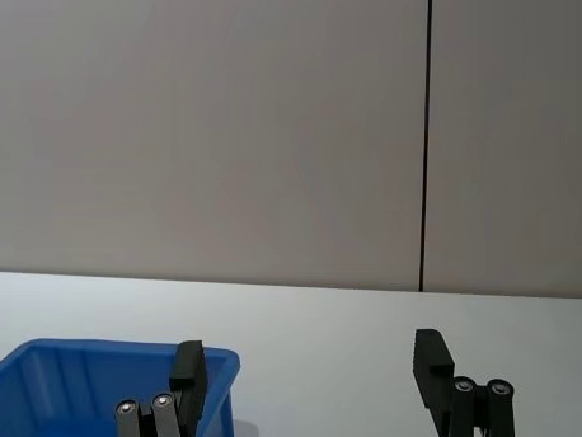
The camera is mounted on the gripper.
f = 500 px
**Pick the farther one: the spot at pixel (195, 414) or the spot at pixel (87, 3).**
The spot at pixel (87, 3).

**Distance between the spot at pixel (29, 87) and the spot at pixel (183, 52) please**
8.0 inches.

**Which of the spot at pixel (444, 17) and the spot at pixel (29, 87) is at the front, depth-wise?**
The spot at pixel (444, 17).

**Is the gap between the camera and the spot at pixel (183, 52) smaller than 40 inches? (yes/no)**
Yes.

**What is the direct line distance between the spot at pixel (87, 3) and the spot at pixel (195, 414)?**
21.5 inches.

